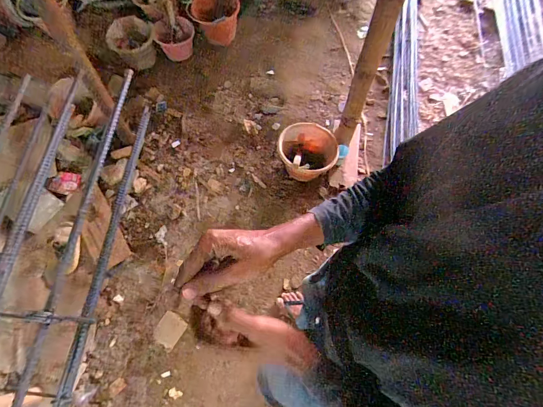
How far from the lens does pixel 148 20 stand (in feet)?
5.572

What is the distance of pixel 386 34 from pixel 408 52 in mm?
190

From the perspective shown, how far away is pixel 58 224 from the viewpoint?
146.3 centimetres

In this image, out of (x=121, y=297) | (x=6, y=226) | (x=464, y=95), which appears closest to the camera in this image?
(x=121, y=297)

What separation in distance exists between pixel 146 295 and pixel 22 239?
697 mm

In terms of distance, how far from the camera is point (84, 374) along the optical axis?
127.3cm

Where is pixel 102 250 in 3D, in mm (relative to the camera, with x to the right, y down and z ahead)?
(-796, 222, 1460)

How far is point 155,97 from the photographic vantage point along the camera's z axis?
1734 millimetres

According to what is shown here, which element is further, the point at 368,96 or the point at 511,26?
the point at 511,26

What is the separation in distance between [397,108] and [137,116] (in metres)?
1.385

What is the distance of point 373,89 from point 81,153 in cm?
163.3

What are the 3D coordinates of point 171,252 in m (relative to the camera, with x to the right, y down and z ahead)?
(-0.461, 0.226, 1.422)

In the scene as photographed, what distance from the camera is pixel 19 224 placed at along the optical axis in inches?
60.59

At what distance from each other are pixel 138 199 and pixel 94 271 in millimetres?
383

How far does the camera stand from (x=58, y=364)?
1.358 meters

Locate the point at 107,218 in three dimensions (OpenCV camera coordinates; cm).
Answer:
(-79.5, 7.4, 150.6)

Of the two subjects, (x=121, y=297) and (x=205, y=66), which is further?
(x=205, y=66)

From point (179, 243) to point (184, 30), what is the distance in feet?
3.736

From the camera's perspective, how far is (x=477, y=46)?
6.020 feet

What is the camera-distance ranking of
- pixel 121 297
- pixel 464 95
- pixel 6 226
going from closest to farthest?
1. pixel 121 297
2. pixel 6 226
3. pixel 464 95

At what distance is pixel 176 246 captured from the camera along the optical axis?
1427 millimetres

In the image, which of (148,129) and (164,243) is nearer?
(164,243)

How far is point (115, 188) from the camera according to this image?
5.155ft
